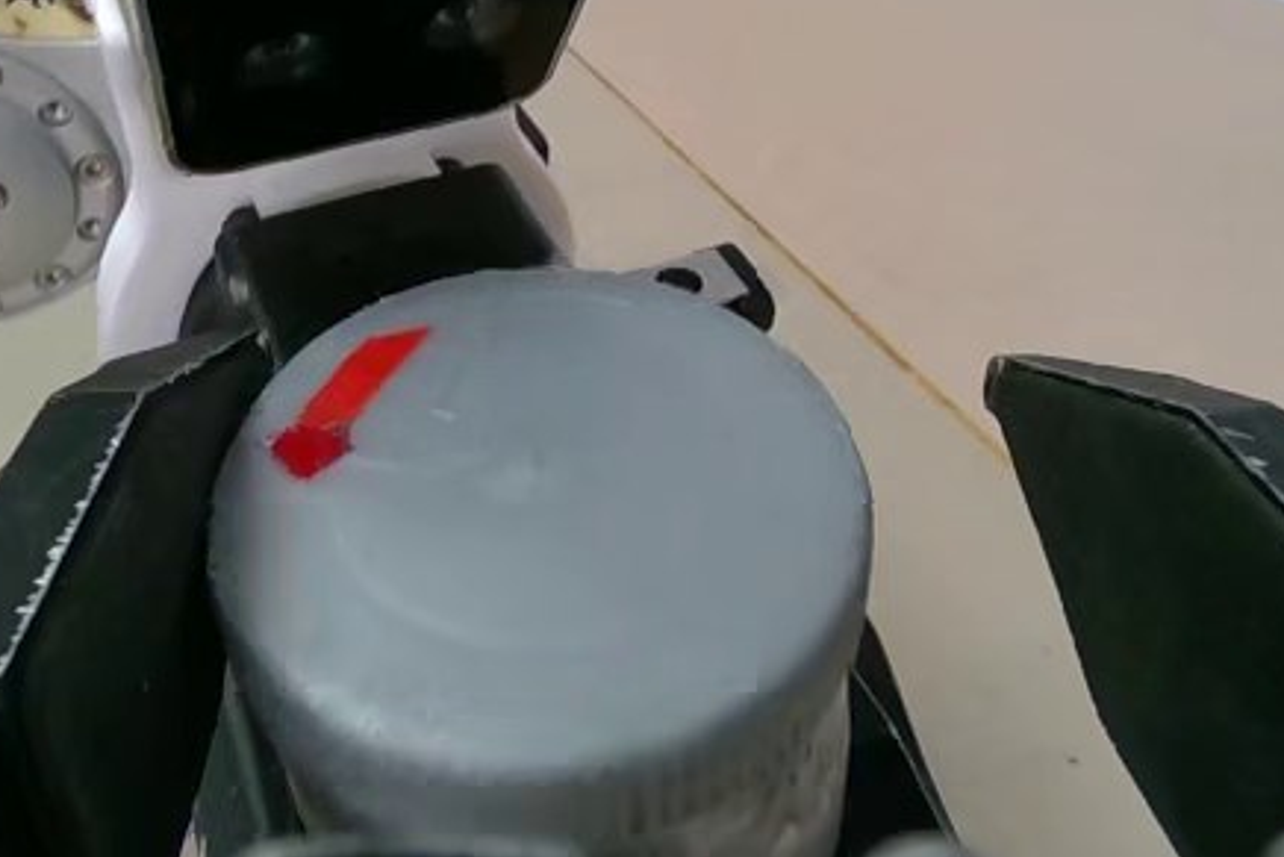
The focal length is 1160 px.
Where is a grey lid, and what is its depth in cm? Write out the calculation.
Position in the image: (572, 584)
Edge pixels: (213, 552), (870, 552)
Size in the image = 870 - 213 = 657 px
Actual size ~ 4.5 cm
Depth = focal length * actual size / size in the image = 1160 * 4.5 / 657 = 7.9 cm
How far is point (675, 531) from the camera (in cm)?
7.7
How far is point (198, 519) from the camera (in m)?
0.080
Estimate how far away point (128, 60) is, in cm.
11.0
